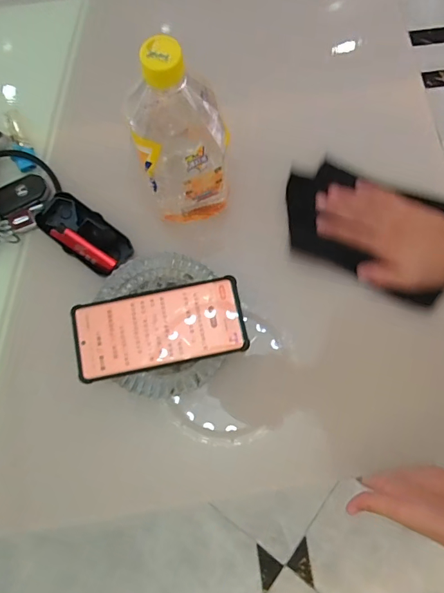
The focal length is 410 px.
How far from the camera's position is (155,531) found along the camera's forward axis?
81.2 centimetres

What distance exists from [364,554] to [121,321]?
0.743 meters

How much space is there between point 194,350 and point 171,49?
0.253 meters

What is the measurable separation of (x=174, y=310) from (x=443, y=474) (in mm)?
299

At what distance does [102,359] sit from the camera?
395mm

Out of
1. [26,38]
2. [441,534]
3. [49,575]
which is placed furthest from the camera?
[49,575]

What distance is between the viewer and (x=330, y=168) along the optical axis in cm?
48.1

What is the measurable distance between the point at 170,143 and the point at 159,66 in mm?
164

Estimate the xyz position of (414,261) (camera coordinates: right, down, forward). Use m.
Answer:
(0.204, -0.037, 0.431)

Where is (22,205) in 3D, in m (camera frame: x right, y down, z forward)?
(-0.227, -0.103, 0.461)

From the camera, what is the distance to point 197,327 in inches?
15.94

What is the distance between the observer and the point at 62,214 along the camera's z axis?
18.10 inches

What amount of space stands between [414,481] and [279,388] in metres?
0.540

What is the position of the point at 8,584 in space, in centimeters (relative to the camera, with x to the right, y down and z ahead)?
(-40.8, 54.9, 77.6)

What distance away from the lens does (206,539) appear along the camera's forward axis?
81.1 cm

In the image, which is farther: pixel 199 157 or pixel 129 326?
pixel 129 326

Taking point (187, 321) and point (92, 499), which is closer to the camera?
point (187, 321)

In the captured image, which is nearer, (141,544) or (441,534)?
(441,534)

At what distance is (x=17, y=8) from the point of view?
1.757 feet

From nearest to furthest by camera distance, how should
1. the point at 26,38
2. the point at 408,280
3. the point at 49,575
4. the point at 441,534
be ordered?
the point at 441,534
the point at 408,280
the point at 26,38
the point at 49,575

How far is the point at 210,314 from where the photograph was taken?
407 mm

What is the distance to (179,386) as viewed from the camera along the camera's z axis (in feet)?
1.317

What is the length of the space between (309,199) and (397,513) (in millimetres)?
322
